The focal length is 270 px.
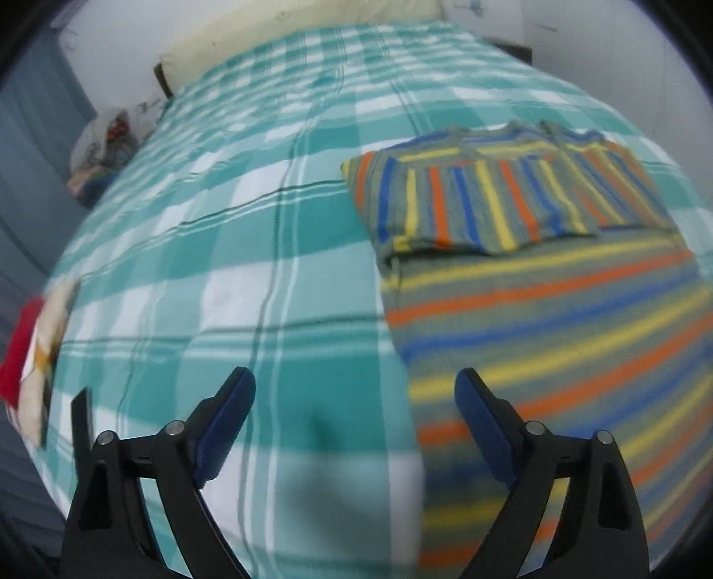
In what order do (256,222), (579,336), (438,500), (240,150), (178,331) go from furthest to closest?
(240,150)
(256,222)
(178,331)
(579,336)
(438,500)

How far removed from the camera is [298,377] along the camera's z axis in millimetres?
174

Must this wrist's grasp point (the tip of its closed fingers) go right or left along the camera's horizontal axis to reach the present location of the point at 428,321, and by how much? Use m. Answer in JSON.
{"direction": "right", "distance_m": 0.048}

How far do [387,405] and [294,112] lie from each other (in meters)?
0.557

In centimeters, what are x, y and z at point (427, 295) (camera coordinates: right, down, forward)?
(4.9, 0.1, 17.9)

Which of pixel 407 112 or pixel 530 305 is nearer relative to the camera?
pixel 530 305

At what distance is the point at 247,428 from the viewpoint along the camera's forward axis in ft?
0.527

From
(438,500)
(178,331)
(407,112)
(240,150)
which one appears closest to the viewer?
(438,500)

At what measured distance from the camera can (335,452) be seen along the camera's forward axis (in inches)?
5.62

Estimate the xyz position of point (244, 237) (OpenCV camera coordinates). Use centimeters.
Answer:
(-11.2, -5.9, 26.3)

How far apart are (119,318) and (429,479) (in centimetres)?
37.9

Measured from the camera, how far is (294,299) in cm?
20.9

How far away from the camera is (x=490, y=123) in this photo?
0.909 feet

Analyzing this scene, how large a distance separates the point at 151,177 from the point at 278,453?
76.4 cm

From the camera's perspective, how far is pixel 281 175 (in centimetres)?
30.7

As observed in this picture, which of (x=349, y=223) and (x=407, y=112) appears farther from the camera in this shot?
(x=407, y=112)

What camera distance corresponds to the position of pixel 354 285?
203mm

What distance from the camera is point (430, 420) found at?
134 mm

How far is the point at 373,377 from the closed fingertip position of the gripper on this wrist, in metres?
0.039

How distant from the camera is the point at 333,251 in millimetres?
225

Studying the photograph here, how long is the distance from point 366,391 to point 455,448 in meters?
0.064

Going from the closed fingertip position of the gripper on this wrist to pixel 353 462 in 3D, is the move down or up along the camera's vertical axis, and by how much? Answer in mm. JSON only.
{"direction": "down", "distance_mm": 62}

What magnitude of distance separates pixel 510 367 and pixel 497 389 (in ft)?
0.053

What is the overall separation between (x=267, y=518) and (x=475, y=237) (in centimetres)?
24.7

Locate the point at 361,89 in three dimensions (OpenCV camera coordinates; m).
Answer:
(0.017, -0.429, 0.458)

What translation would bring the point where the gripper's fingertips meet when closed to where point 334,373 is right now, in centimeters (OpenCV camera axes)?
(-1.2, 1.6, 4.0)

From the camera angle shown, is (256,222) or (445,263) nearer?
(445,263)
